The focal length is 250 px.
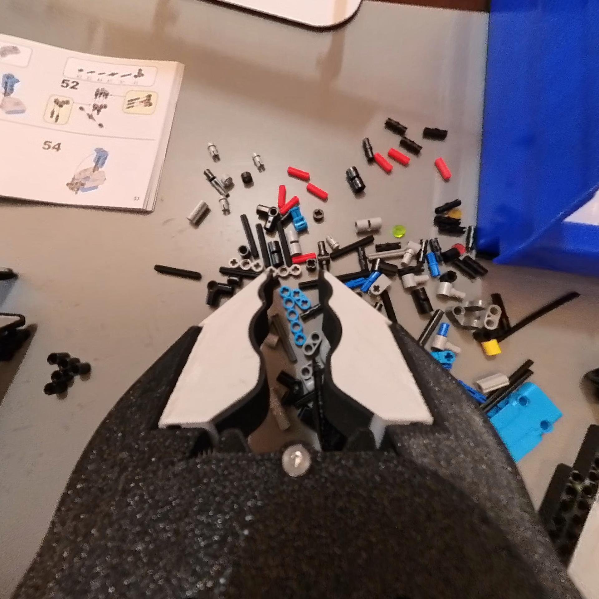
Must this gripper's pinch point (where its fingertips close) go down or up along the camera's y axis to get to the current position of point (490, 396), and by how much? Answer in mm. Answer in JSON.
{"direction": "down", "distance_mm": 73}

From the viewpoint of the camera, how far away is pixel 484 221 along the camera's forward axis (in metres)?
0.16

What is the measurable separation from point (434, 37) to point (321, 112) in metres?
0.11

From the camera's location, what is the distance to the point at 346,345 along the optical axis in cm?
8.5

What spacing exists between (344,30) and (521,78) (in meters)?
0.14

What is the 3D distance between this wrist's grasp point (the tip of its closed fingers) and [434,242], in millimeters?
92

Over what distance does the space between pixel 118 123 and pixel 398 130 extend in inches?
8.19

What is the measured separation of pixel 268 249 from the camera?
0.556 ft

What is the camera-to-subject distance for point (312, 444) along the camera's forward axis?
0.493ft

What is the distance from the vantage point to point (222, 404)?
2.61 inches

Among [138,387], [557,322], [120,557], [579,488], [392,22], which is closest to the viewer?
[120,557]

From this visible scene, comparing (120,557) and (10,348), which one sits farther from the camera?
(10,348)

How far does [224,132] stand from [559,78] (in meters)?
0.19

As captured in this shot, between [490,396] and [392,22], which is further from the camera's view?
[392,22]

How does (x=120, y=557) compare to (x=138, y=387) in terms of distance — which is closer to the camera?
(x=120, y=557)

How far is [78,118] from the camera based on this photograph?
19.0 centimetres

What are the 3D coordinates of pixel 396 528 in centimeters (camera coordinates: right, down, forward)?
(1.6, 3.9, 4.3)

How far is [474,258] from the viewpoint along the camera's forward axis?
0.17 metres

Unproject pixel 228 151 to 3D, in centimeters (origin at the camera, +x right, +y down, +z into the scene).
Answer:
(-5.2, -10.9, 18.5)

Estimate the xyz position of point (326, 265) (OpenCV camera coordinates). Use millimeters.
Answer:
(17, -22, 164)

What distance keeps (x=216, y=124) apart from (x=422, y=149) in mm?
153

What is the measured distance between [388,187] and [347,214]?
35 mm

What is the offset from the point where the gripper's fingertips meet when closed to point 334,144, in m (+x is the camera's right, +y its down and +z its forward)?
(0.026, -0.098, 0.031)

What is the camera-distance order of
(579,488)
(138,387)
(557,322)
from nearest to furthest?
(138,387), (579,488), (557,322)

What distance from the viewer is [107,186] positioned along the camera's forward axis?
7.13 inches

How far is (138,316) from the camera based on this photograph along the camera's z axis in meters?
0.17

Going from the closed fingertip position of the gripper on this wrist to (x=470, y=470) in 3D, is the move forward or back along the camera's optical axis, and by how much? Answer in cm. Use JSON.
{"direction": "back", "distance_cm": 9.9}
